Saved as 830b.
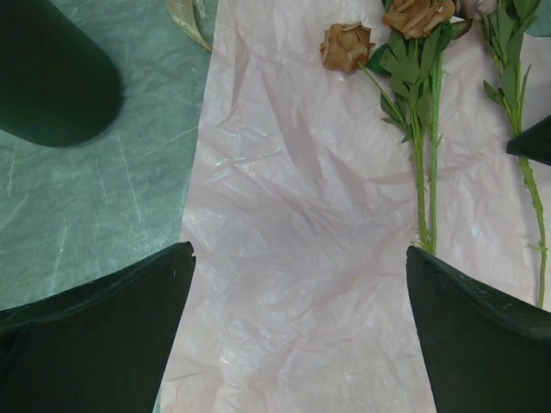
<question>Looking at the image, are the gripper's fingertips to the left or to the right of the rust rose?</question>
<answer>Left.</answer>
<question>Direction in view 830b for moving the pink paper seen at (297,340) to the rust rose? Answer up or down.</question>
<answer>Up.</answer>
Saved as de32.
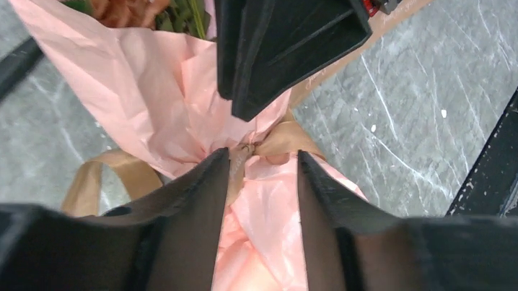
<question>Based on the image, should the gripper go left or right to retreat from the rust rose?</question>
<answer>Right.</answer>
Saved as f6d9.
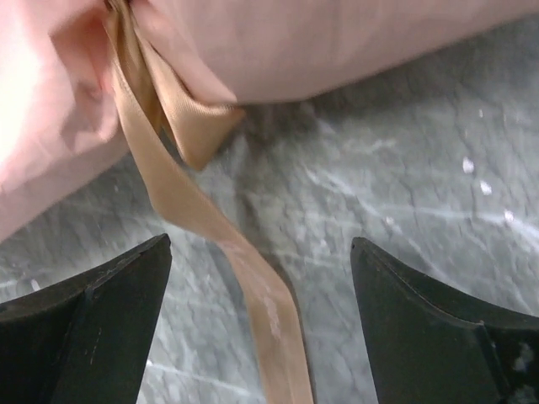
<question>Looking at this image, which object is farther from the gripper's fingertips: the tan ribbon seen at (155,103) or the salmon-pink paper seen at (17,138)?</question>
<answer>The salmon-pink paper.</answer>
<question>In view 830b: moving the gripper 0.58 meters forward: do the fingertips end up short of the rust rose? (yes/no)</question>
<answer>No.</answer>
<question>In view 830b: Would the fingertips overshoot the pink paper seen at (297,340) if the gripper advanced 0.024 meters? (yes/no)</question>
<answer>No.</answer>
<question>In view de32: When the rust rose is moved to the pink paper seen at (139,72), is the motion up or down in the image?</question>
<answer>Down.</answer>
